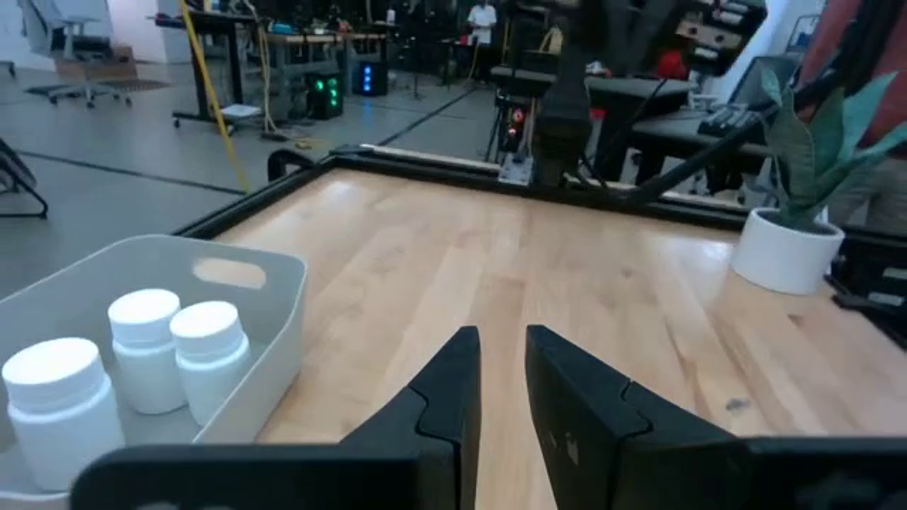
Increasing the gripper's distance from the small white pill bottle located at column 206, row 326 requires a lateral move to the right.
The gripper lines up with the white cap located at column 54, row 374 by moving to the left.
